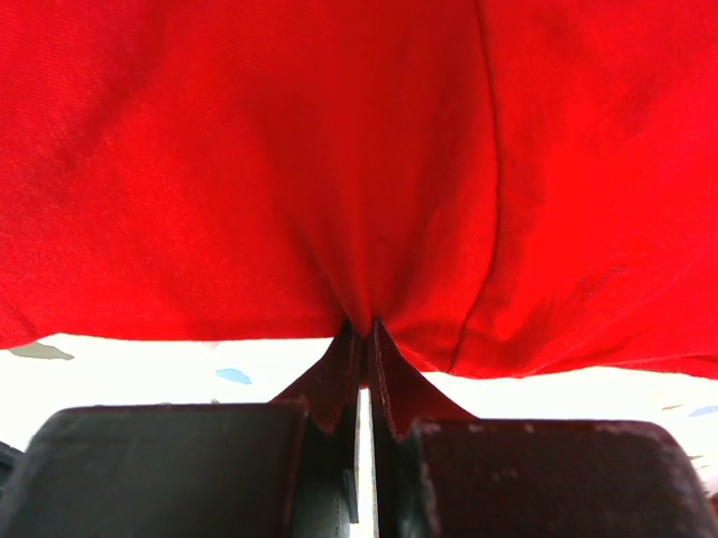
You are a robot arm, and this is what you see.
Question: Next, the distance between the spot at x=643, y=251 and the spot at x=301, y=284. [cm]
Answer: ~10.2 cm

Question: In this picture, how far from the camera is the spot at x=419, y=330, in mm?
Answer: ~146 mm

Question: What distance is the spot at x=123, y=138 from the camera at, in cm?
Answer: ~9.8 cm

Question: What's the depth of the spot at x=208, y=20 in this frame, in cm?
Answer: ~8.3 cm

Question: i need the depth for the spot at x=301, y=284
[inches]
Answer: ~5.2 in

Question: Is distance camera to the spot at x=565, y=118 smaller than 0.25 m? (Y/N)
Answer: Y

